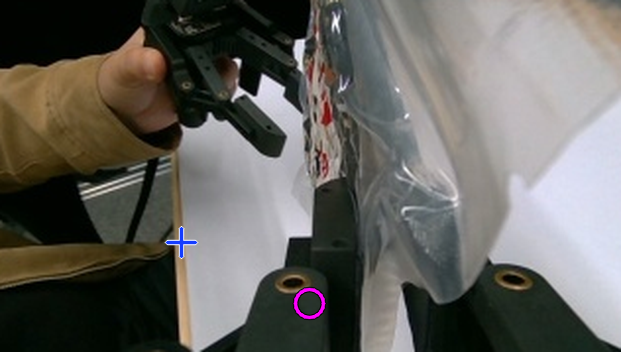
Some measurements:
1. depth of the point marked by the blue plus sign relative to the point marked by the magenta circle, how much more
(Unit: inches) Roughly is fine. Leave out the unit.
14
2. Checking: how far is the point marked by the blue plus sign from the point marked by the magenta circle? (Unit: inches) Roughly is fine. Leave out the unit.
15
